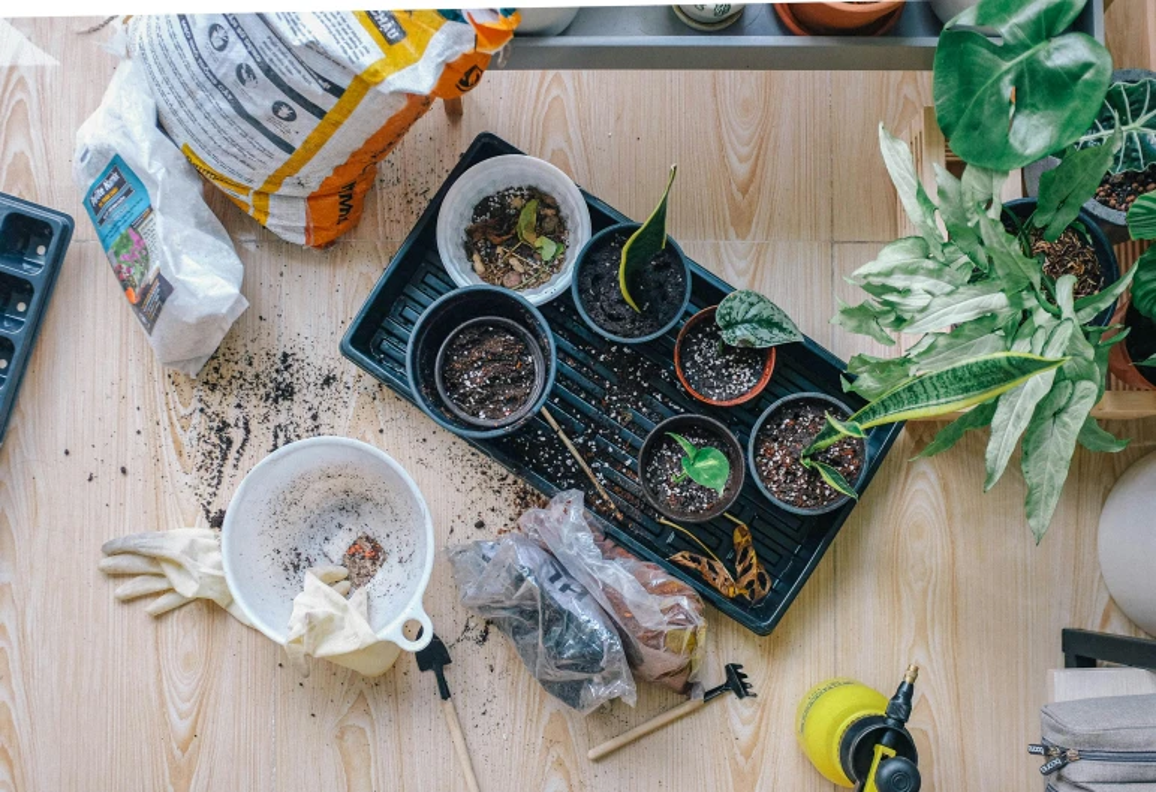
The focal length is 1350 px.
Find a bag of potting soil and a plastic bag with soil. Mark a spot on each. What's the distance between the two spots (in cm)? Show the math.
Bag of potting soil: at (307, 98), depth ≈ 124.1 cm
Plastic bag with soil: at (628, 593), depth ≈ 132.1 cm
Gap across the image ≈ 55.3 cm
Depth gap = 132.1 − 124.1 = 8.0 cm
Straight-line distance = √(gap across the image² + depth gap²) = √(55.3² + 8.0²) = 55.9 cm
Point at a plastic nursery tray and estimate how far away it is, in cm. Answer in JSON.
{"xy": [620, 412], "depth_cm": 137.8}
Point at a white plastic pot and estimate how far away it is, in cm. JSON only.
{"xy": [321, 533], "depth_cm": 141.0}
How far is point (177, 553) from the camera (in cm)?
138.9
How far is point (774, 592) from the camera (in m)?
1.371
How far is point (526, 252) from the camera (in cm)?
139.4
